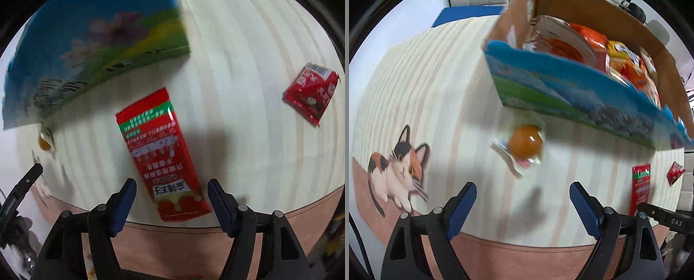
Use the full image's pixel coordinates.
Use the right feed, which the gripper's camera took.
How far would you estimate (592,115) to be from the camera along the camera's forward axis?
0.14m

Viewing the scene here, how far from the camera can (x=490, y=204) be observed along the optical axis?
0.519 feet

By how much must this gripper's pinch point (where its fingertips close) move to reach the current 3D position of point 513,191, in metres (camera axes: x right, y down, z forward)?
(-0.011, 0.023, 0.030)

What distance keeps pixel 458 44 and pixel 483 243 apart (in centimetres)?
36.0

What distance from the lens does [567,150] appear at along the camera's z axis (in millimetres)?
167

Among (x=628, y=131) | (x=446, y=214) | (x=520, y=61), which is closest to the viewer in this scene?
(x=446, y=214)

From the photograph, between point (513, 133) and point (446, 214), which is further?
point (513, 133)

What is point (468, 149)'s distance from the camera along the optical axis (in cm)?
16.5

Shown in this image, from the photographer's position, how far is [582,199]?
8.2 centimetres

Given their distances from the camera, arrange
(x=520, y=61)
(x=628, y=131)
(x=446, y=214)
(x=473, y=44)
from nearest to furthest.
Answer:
(x=446, y=214) → (x=520, y=61) → (x=628, y=131) → (x=473, y=44)

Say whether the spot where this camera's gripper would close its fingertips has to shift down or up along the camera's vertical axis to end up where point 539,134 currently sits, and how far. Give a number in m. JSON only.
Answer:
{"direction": "up", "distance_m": 0.048}

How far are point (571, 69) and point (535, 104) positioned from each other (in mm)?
78

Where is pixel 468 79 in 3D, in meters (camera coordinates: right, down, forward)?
(-0.085, -0.103, 0.176)

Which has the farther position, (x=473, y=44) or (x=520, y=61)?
(x=473, y=44)

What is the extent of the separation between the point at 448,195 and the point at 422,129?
0.11 metres

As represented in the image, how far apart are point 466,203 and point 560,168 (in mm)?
121

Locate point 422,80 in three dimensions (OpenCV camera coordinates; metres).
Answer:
(-0.190, -0.126, 0.176)

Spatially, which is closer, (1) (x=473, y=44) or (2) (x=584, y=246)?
(2) (x=584, y=246)

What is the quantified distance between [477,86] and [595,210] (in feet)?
0.66

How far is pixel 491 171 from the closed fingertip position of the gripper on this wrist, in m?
0.05

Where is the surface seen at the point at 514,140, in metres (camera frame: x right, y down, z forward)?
(-0.009, -0.007, 0.154)

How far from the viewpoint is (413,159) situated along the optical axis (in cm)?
16.2

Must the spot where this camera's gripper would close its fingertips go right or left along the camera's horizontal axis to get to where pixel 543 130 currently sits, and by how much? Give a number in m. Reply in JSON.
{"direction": "right", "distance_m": 0.027}

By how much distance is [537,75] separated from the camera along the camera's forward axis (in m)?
0.10

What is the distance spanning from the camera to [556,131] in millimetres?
169

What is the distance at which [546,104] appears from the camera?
0.477ft

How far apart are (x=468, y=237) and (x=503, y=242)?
55 mm
